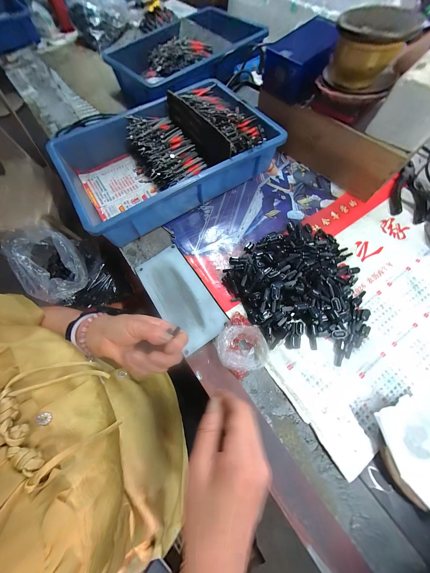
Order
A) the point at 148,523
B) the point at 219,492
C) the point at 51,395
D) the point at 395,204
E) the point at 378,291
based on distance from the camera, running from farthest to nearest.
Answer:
the point at 395,204 → the point at 378,291 → the point at 148,523 → the point at 51,395 → the point at 219,492

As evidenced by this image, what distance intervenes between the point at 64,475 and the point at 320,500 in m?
0.300

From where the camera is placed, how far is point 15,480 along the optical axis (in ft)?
0.487

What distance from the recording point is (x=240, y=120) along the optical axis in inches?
14.97

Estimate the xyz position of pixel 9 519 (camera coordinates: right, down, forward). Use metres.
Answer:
(-0.153, 0.174, 0.135)

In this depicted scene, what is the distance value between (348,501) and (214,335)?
26.7 centimetres

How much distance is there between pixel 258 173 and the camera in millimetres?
423

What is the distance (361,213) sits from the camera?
0.390 metres

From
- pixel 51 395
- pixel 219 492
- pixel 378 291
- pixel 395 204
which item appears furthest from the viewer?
pixel 395 204

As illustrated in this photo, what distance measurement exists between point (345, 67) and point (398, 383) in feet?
1.703

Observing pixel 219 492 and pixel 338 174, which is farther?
pixel 338 174

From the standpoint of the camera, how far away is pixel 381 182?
35.9 centimetres

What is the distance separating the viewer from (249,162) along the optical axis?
373mm

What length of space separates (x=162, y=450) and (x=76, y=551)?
0.497 ft

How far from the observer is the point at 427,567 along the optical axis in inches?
8.22

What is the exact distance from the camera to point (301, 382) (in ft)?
0.920

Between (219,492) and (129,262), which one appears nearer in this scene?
(219,492)

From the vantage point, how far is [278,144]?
0.371 m

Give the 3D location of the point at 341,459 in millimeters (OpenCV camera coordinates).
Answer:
(169, 231, 243)

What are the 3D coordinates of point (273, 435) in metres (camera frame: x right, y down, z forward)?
(0.083, 0.212, 0.259)

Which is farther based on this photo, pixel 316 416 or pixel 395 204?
pixel 395 204

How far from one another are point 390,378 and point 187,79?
81.3 cm

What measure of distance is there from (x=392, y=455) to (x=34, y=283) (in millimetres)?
708
